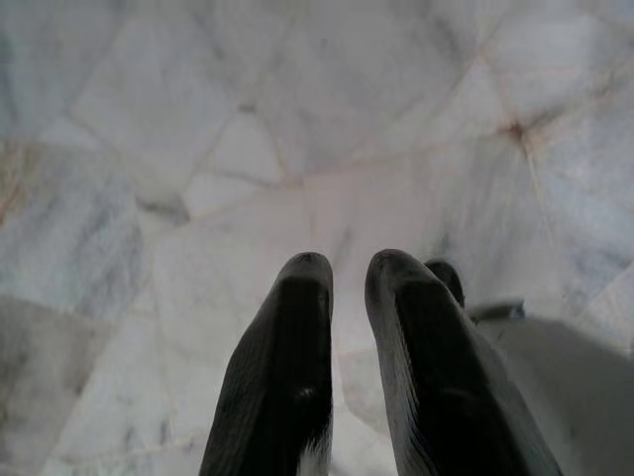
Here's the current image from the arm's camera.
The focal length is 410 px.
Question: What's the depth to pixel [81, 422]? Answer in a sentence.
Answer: The picture puts pixel [81, 422] at a depth of 79.8 centimetres.

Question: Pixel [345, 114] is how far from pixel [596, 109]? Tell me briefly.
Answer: Straight-line distance, pixel [596, 109] to pixel [345, 114]: 40.4 centimetres.

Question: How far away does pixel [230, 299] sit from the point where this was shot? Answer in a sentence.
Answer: Pixel [230, 299] lies at roughly 73.6 centimetres from the camera.

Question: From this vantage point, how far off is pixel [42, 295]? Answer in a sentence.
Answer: Pixel [42, 295] lies at roughly 83.2 centimetres from the camera.

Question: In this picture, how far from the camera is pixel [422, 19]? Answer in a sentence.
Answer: The distance from the camera to pixel [422, 19] is 69.7 centimetres.

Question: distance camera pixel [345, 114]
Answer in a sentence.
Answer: Pixel [345, 114] sits 70.9 centimetres from the camera.

